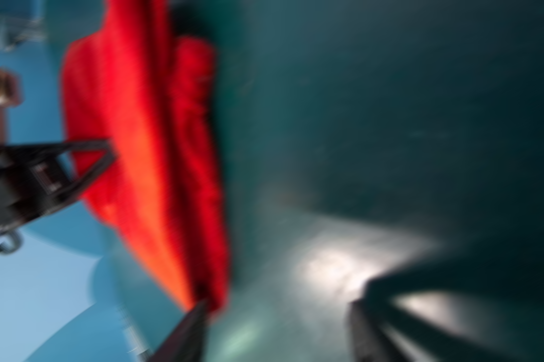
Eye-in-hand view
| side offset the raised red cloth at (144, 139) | 7.1cm to the left |
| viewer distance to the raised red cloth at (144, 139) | 12.7cm |
